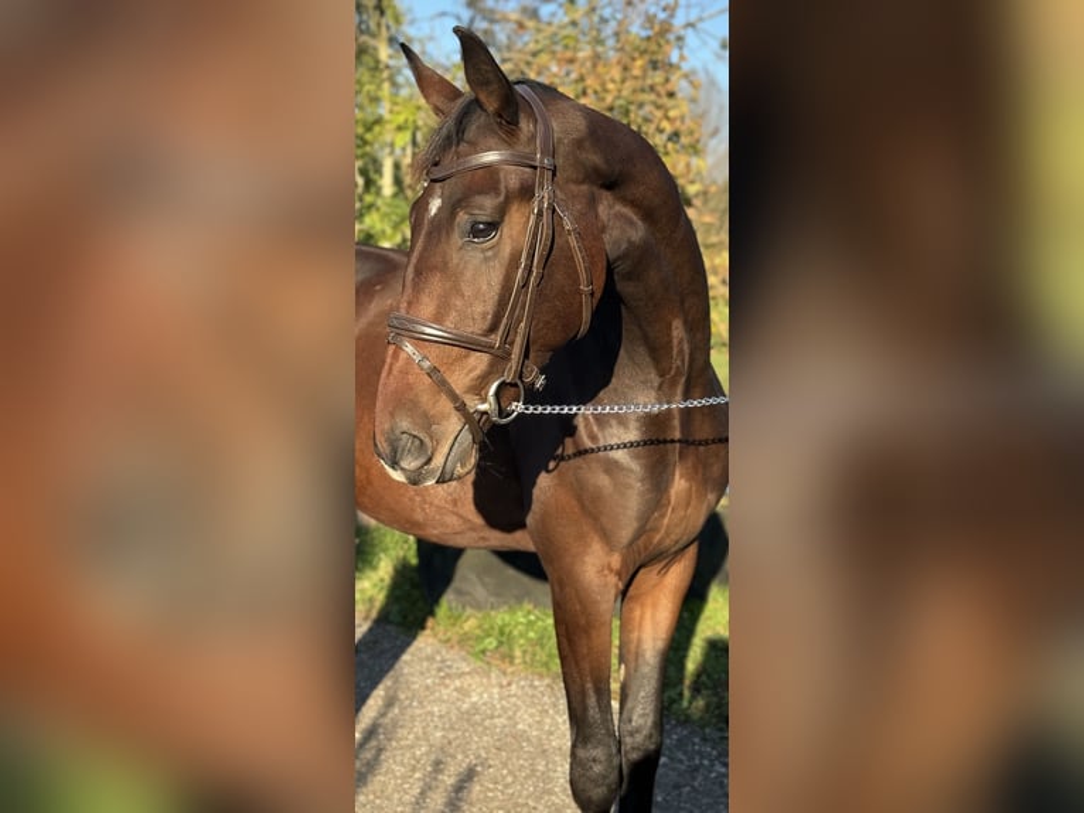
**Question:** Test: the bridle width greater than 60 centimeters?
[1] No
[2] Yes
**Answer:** [1] No

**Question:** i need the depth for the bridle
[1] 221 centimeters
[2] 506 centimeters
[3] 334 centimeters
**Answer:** [1] 221 centimeters

